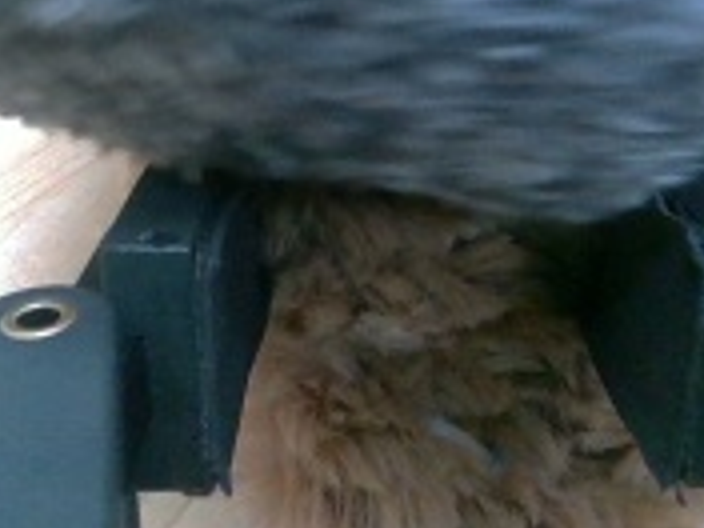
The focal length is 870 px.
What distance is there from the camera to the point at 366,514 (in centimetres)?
10.3

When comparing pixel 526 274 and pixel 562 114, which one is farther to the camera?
pixel 526 274

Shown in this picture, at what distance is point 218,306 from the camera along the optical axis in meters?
0.080

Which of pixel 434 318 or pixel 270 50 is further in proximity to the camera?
pixel 434 318

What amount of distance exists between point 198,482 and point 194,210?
2.6 centimetres

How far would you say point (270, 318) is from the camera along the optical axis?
10.2cm

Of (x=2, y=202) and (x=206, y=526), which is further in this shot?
(x=2, y=202)

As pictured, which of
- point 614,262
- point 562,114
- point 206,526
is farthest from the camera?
point 206,526

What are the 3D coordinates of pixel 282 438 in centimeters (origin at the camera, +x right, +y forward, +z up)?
(-0.8, 10.6, -2.1)

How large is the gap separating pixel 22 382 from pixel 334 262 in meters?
0.042

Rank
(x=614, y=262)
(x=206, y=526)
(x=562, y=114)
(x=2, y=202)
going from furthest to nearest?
(x=2, y=202), (x=206, y=526), (x=614, y=262), (x=562, y=114)

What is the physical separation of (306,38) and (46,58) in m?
0.022

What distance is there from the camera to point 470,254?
101 mm

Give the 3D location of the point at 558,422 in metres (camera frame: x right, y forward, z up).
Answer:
(0.025, 0.106, -0.019)

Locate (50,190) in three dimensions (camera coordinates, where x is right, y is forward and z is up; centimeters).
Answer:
(-5.7, 16.5, 1.4)

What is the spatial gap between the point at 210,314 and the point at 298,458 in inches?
1.30

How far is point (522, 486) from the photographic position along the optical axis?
0.346 ft

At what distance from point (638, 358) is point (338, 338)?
3.4 centimetres

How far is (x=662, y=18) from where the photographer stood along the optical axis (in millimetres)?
56

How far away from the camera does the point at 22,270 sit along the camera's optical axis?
157mm

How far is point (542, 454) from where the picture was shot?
4.16 inches

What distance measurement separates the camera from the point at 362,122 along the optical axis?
6.7 centimetres
